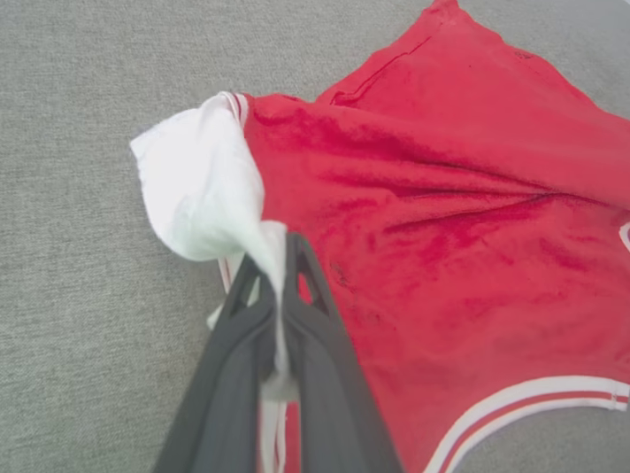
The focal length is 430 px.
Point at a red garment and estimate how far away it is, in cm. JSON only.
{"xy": [460, 180], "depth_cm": 24.4}
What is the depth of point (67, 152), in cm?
20.5
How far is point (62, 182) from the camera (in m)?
0.20
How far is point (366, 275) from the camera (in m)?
0.22
